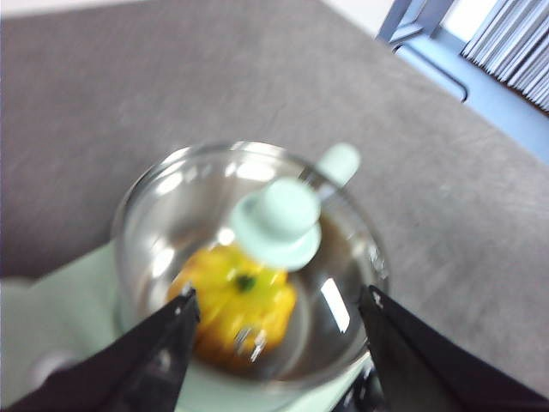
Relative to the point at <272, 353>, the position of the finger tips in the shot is higher.
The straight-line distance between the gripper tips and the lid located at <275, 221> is 6.9 centimetres.
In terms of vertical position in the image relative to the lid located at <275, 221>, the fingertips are further down.
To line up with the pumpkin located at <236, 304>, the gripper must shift left.
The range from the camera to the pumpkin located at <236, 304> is 23.7 centimetres.
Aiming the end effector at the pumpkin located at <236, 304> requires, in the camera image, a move down.
